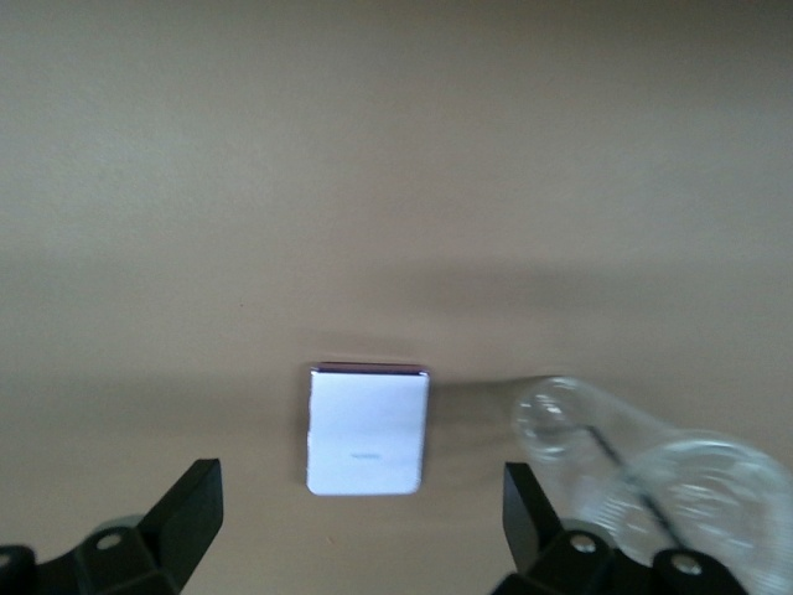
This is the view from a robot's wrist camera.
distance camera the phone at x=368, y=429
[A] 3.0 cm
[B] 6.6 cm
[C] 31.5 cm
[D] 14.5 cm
C

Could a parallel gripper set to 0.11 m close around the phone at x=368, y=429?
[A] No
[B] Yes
B

